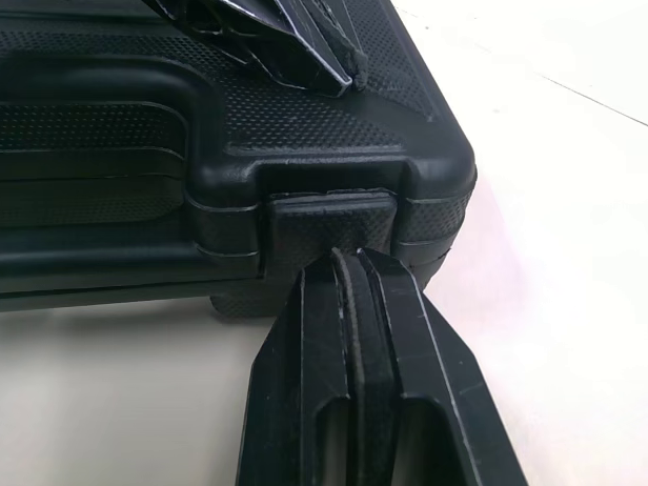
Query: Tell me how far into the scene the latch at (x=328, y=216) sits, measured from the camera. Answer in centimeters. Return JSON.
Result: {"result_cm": 9.2}
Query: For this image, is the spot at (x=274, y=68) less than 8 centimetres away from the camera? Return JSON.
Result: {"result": false}
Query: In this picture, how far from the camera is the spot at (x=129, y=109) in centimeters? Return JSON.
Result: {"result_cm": 10.2}
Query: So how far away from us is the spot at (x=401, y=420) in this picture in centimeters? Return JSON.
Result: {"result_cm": 5.6}
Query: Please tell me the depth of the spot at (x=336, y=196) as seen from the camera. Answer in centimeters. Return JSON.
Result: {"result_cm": 9.3}
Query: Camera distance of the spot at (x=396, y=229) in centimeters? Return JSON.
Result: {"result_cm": 10.1}
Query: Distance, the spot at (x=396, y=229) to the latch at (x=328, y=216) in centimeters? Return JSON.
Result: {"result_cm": 1.9}
